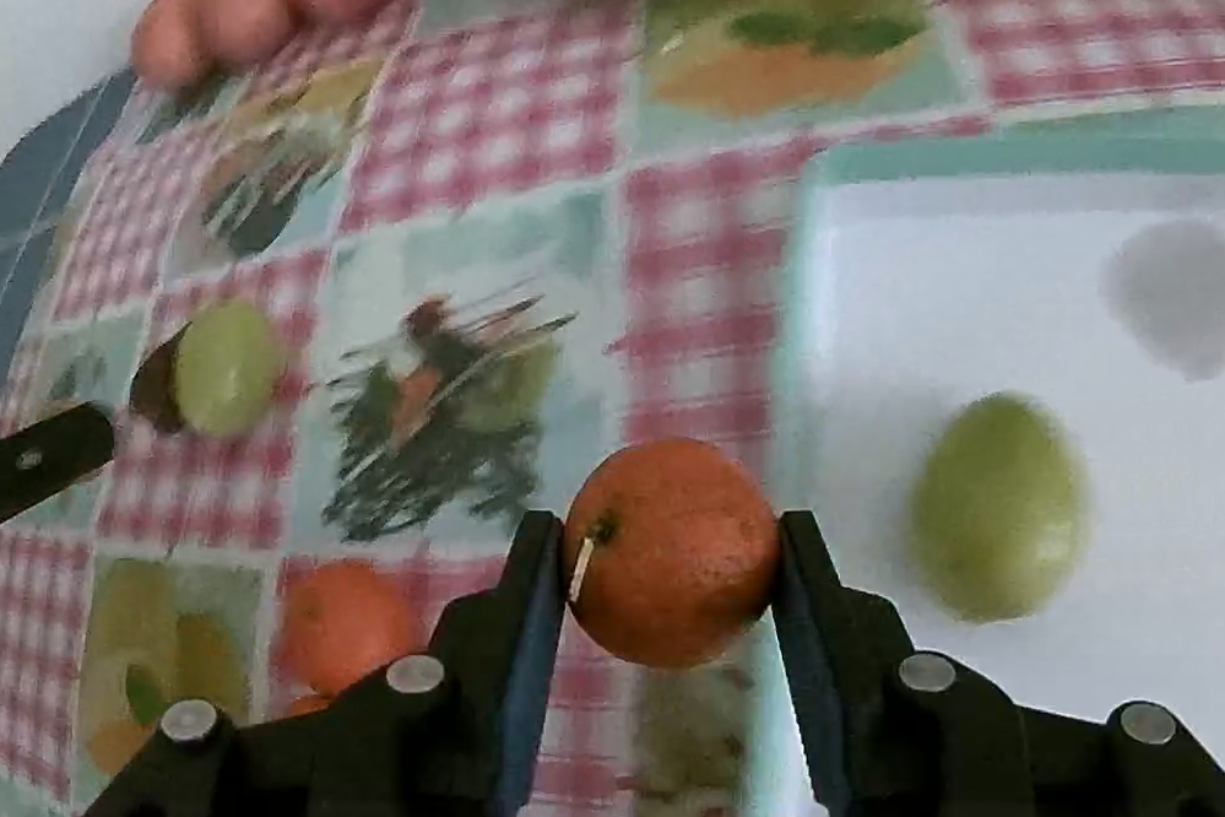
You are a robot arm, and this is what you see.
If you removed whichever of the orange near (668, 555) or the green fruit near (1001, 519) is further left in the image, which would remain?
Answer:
the green fruit
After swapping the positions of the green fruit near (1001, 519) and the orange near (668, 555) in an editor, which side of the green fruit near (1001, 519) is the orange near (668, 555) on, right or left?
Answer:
right
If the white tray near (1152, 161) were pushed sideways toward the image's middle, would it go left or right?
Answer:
left
